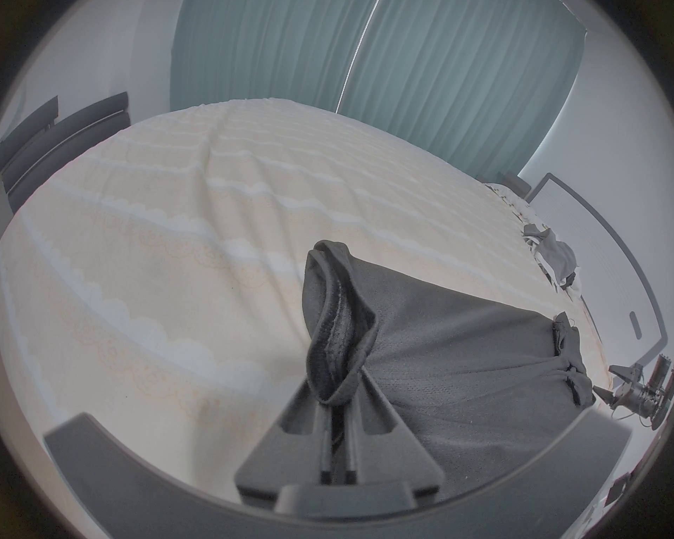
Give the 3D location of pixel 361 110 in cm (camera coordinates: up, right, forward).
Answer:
(117.6, 18.2, 108.6)

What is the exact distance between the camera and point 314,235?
14.8 cm

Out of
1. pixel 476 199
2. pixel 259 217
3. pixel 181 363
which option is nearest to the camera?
pixel 181 363

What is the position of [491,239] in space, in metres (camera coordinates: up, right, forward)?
(0.062, 0.321, 0.308)

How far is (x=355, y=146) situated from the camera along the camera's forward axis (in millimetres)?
378

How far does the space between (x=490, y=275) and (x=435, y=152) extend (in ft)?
4.970

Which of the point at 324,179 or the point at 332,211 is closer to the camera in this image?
the point at 332,211

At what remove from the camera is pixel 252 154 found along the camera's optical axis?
0.203 metres

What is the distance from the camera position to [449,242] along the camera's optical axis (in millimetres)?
223

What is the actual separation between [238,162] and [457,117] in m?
1.653

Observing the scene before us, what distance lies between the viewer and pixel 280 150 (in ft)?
0.777

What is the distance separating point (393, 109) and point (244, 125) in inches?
51.56

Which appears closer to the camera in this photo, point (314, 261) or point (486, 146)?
point (314, 261)

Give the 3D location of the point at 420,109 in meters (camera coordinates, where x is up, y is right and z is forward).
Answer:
(1.177, 0.613, 1.001)

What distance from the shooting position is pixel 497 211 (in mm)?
564

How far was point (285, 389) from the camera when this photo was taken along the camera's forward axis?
0.075 m

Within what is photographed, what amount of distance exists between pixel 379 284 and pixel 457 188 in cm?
56.5

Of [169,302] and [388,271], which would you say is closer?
[169,302]

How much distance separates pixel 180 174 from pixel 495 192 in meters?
1.600

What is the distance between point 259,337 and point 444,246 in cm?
22.5

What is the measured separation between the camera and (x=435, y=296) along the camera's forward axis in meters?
0.146

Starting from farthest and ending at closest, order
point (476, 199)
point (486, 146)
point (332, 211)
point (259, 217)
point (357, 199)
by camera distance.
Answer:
point (486, 146) → point (476, 199) → point (357, 199) → point (332, 211) → point (259, 217)

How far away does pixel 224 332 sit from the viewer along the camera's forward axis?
8.3 cm
